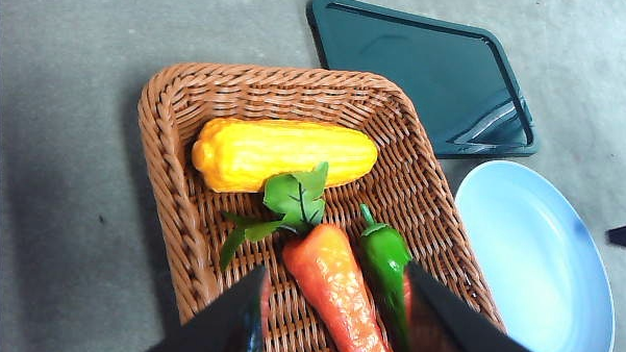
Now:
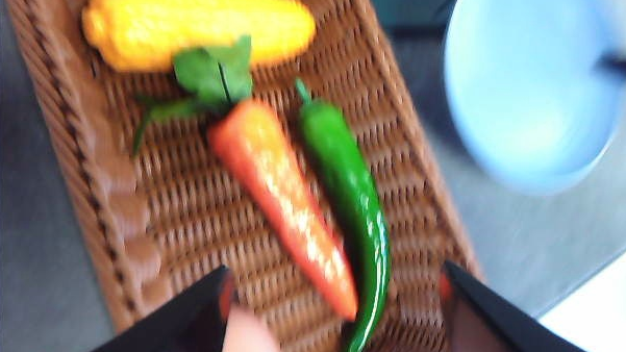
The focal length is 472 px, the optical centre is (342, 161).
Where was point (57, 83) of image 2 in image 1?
[178, 206]
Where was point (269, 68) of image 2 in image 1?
[334, 190]
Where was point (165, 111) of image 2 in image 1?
[256, 232]
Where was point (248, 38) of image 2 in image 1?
[326, 166]
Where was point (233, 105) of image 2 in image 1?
[311, 228]
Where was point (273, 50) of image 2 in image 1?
[342, 176]
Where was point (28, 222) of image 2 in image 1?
[119, 332]
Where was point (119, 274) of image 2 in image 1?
out of view
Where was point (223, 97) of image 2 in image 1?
[301, 219]
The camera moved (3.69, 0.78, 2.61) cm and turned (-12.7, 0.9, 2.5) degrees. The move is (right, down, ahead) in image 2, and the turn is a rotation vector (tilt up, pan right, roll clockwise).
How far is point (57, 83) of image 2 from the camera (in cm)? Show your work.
Same point in image 1: (178, 206)
Lens distortion: small
Without the rotation = (178, 206) rotated by (12.7, -0.9, -2.5) degrees = (169, 108)
Disparity in x = 169 - 57 = 112 px
Pixels from centre = 169 - 342 = -173 px
Depth = (focal length * move right - pixels from centre * move ahead) / disparity = (472 * 3.69 - (-173) * 2.61) / 112 = (1741.68 - (-451.53)) / 112 = 2193.21 / 112 = 19.6 cm
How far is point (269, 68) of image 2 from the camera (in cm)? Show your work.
Same point in image 1: (334, 190)
Lens distortion: small
Without the rotation = (334, 190) rotated by (12.7, -0.9, -2.5) degrees = (325, 85)
Disparity in x = 325 - 269 = 56 px
Pixels from centre = 325 - 342 = -17 px
Depth = (focal length * move right - pixels from centre * move ahead) / disparity = (472 * 3.69 - (-17) * 2.61) / 56 = (1741.68 - (-44.37)) / 56 = 1786.05 / 56 = 31.9 cm
